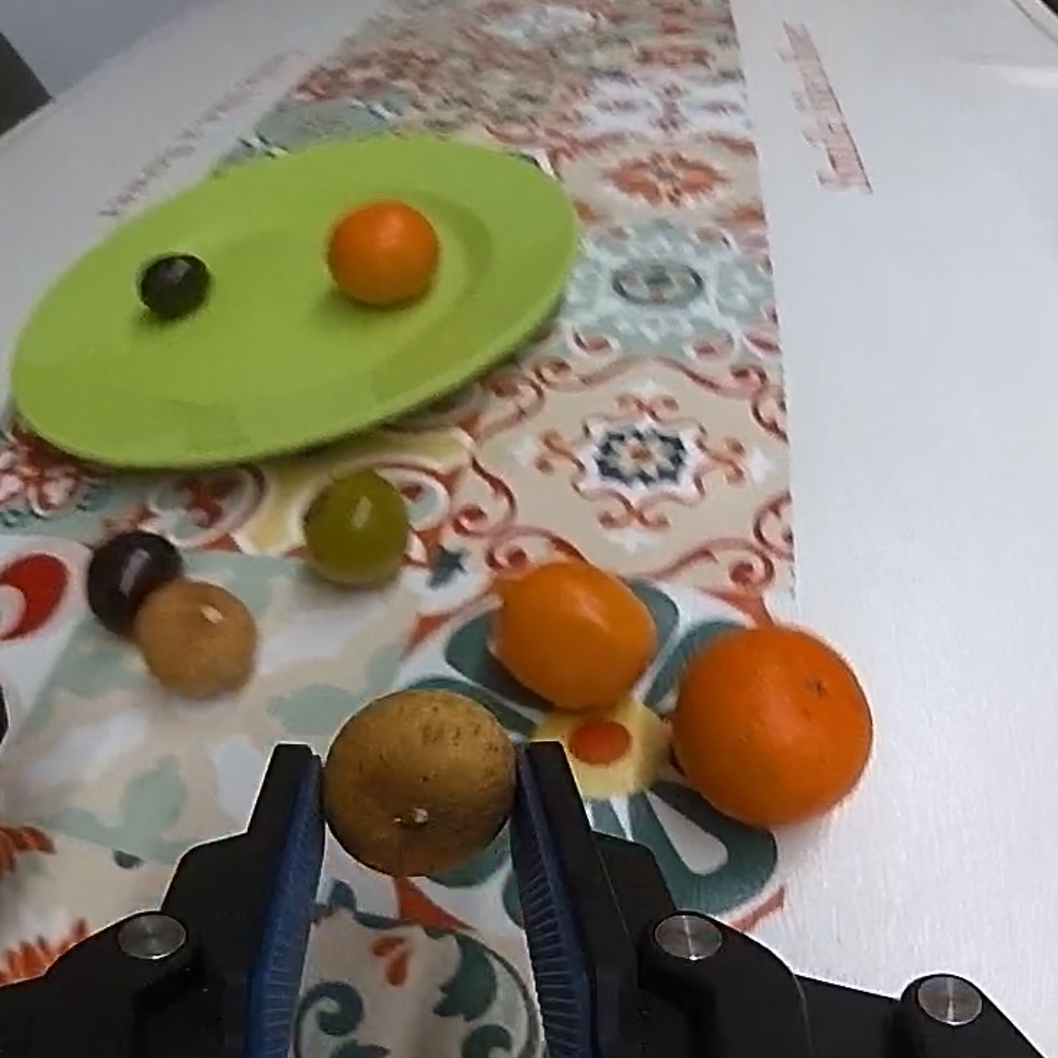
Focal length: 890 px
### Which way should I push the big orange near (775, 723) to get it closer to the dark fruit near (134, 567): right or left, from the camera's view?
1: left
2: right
1

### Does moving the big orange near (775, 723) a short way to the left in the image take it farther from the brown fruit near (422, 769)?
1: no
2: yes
1

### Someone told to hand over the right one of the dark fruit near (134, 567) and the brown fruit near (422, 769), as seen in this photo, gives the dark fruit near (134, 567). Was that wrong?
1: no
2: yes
2

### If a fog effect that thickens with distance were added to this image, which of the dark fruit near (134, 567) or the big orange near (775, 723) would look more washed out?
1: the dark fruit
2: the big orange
1

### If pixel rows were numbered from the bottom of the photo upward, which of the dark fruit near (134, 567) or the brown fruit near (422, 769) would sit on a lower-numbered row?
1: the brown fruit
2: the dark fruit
1

